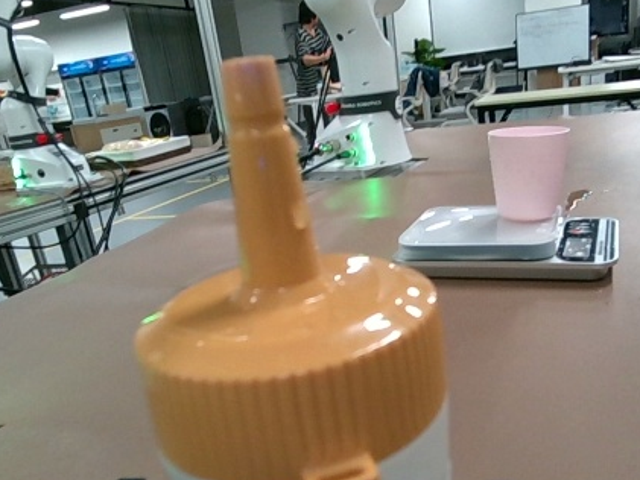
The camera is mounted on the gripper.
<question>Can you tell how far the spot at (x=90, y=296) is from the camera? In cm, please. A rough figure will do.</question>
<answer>65</answer>
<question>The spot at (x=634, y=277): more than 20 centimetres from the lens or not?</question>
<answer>Yes.</answer>
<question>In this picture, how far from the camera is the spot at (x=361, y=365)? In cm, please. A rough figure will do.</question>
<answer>8</answer>
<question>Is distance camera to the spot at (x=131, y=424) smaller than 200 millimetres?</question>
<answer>No.</answer>
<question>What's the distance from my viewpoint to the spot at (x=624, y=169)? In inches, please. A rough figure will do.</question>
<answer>35</answer>
